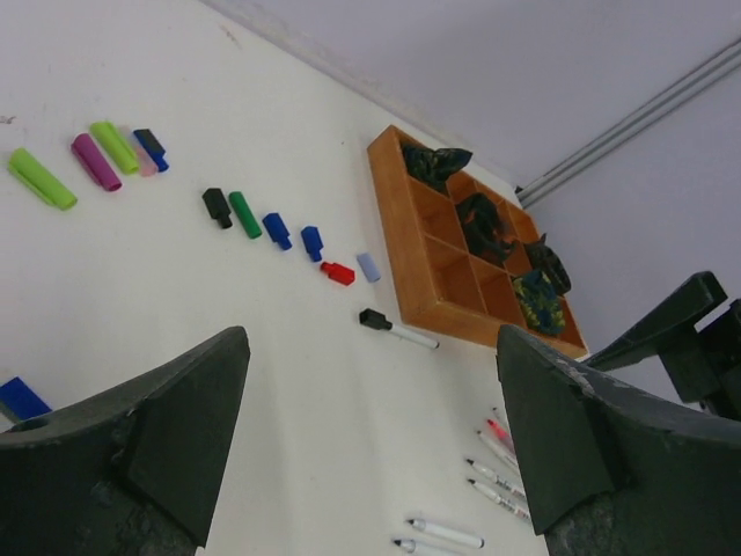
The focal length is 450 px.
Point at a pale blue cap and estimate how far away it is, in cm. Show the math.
Position in the image: (367, 269)
Edges: (361, 253), (377, 282)
Apparent span = √((377 - 361)² + (282 - 253)²) = 33 px
Real span ≈ 3.3 cm
Distance = focal length · real span / apparent span = 450 · 3.3 / 33 = 45.0 cm
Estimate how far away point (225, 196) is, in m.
0.380
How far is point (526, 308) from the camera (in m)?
0.562
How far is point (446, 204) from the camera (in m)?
0.578
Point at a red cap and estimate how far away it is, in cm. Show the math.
Position in the image: (337, 273)
Edges: (321, 265), (354, 279)
Apparent span = √((354 - 321)² + (279 - 265)²) = 36 px
Real span ≈ 3.4 cm
Distance = focal length · real span / apparent span = 450 · 3.4 / 36 = 42.5 cm
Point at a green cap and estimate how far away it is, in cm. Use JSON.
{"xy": [43, 178], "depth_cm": 27.0}
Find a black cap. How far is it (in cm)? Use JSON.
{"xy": [372, 319], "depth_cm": 41.7}
